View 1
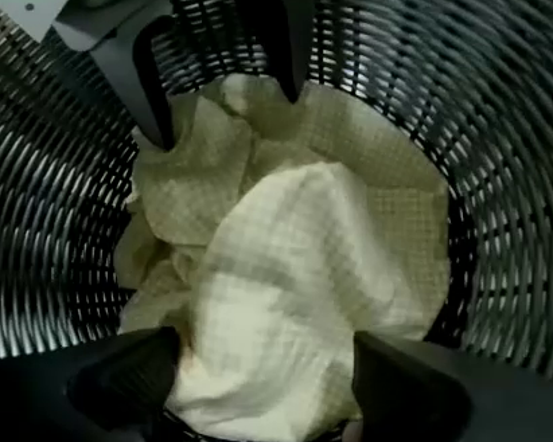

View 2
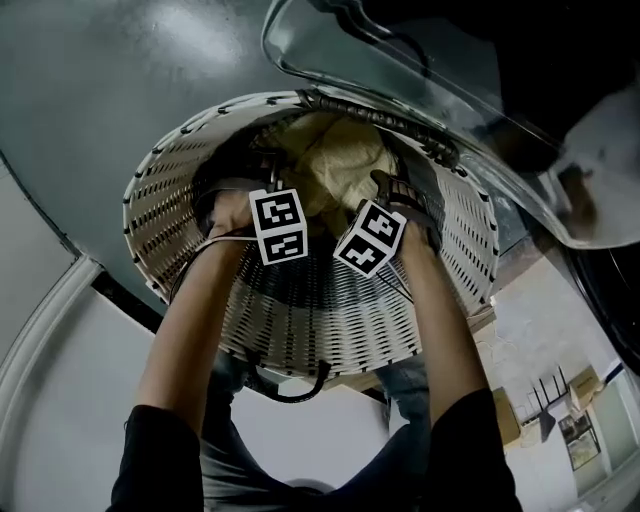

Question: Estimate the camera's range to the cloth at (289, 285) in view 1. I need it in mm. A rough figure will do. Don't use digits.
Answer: one hundred one millimetres

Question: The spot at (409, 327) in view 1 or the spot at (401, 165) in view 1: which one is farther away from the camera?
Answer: the spot at (401, 165) in view 1

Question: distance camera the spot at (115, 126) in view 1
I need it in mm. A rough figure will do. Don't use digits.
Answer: one hundred sixty millimetres

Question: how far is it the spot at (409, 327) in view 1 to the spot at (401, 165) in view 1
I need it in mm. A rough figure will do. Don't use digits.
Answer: one hundred seventeen millimetres

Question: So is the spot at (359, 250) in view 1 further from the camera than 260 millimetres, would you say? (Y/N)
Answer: N

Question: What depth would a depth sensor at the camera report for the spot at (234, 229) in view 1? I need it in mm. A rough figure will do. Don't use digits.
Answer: ninety-five millimetres

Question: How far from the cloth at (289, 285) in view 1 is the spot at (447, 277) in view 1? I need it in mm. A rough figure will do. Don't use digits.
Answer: one hundred sixteen millimetres

